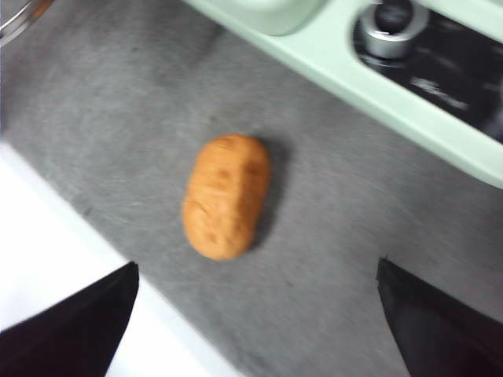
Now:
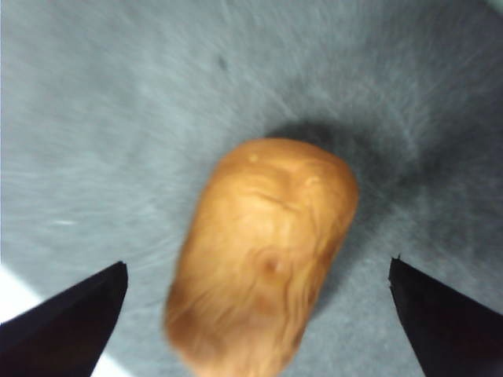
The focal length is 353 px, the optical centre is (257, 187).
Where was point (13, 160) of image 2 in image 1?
[113, 174]
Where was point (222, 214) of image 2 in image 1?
[205, 156]
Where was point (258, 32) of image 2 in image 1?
[229, 105]
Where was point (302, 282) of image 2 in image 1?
[236, 176]
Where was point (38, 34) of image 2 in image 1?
[133, 116]
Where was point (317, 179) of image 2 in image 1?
[242, 140]
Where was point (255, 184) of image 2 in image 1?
[218, 144]
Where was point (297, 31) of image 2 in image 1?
[245, 103]
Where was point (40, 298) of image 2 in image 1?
[113, 250]
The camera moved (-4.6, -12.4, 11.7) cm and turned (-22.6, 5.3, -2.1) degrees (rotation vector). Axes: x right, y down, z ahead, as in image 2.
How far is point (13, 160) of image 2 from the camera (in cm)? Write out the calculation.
Same point in image 1: (113, 174)
Lens distortion: small
Corrected for the turn = (113, 174) rotated by (22.6, -5.3, 2.1) degrees = (58, 13)
Parallax in y = 13 - 160 = -147 px
Pixels from centre = 13 - 187 = -174 px
Depth = (focal length × move down - pixels from centre × move ahead) / parallax = (353 × (-12.4) - (-174) × 11.7) / (-147) = (-4377.2 - (-2035.8)) / (-147) = -2341.4 / (-147) = 15.9 cm
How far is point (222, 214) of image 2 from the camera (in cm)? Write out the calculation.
Same point in image 1: (205, 156)
Lens distortion: small
Corrected for the turn = (205, 156) rotated by (22.6, -5.3, 2.1) degrees = (166, -3)
Parallax in y = -3 - 214 = -217 px
Pixels from centre = -3 - 187 = -190 px
Depth = (focal length × move down - pixels from centre × move ahead) / parallax = (353 × (-12.4) - (-190) × 11.7) / (-217) = (-4377.2 - (-2223)) / (-217) = -2154.2 / (-217) = 9.9 cm
